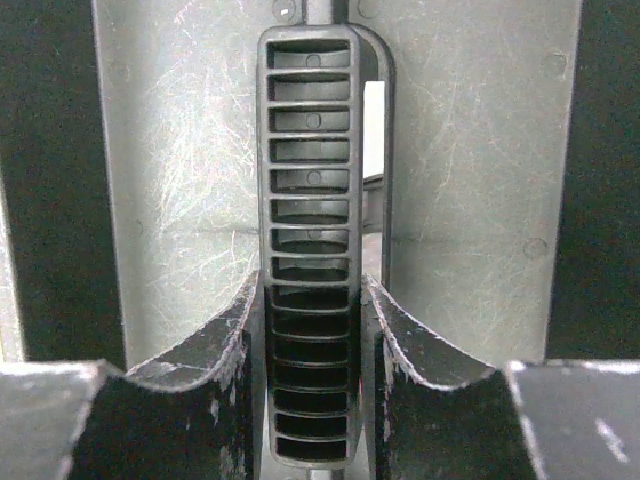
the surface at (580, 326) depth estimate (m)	0.15
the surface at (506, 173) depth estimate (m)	0.16
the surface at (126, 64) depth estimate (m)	0.16
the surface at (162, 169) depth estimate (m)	0.16
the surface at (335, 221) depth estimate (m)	0.12
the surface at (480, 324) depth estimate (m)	0.17
